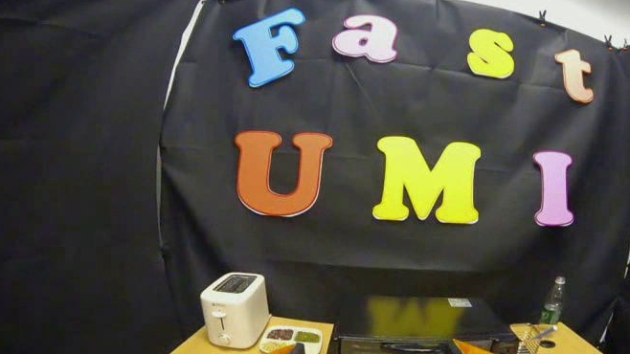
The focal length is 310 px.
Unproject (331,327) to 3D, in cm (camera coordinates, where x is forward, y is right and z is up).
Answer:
(74.3, 2.8, -46.3)

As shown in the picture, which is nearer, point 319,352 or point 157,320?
point 319,352

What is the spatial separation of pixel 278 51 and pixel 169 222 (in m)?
0.735

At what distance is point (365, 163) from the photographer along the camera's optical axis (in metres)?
0.901

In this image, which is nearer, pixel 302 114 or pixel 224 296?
pixel 224 296

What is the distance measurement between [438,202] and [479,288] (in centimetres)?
33.8

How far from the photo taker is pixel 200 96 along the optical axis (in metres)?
0.957

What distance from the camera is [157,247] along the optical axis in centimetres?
90.2

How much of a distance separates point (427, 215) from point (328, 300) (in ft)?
1.389

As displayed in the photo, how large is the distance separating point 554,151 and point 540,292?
1.764 ft

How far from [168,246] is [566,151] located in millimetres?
1360

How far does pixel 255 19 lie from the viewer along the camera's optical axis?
1.005m

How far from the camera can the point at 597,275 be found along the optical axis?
25.62 inches

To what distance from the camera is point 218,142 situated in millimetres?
964

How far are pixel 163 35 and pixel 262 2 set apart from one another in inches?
15.72

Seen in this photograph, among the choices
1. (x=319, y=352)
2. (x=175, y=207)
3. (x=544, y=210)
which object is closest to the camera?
(x=319, y=352)

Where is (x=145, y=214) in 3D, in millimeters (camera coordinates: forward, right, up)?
(871, -555, -112)

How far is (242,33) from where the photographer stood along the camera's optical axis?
1.007 metres

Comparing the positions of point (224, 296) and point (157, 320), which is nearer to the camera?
point (224, 296)

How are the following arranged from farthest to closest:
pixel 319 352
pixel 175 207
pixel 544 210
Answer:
1. pixel 175 207
2. pixel 544 210
3. pixel 319 352

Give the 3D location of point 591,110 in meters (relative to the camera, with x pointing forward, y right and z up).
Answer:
(0.718, 0.919, 0.316)

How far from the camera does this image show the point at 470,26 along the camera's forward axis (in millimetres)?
884

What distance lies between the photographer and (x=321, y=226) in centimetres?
89.7
